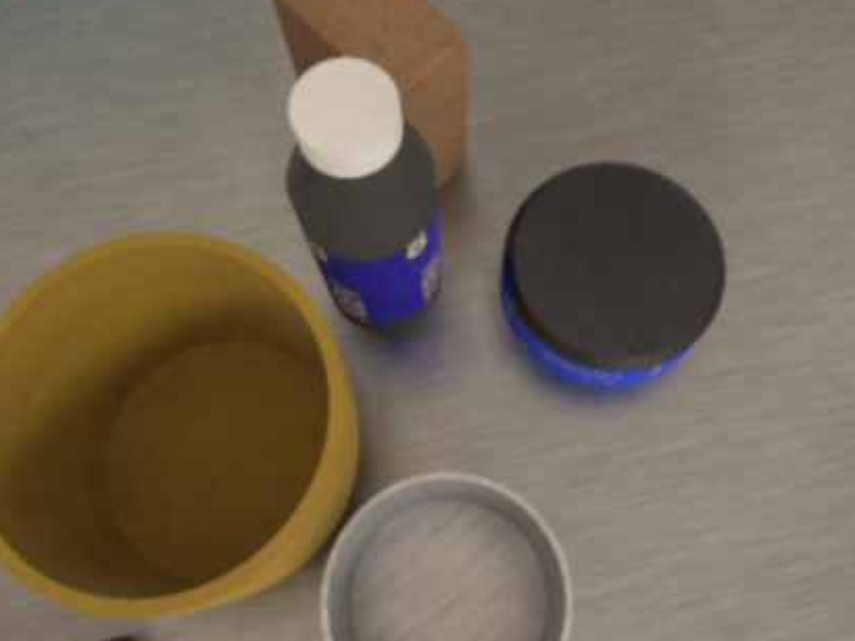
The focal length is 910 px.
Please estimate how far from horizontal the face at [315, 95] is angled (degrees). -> 0 deg.
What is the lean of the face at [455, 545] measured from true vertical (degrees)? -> 90 deg.
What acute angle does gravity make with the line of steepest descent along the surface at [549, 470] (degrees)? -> 90 deg.
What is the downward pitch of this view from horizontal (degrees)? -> 73 deg.
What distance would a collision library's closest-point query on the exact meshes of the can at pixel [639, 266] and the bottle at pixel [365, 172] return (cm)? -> 2.4cm.
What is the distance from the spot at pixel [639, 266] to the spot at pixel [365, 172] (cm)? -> 13.1cm.
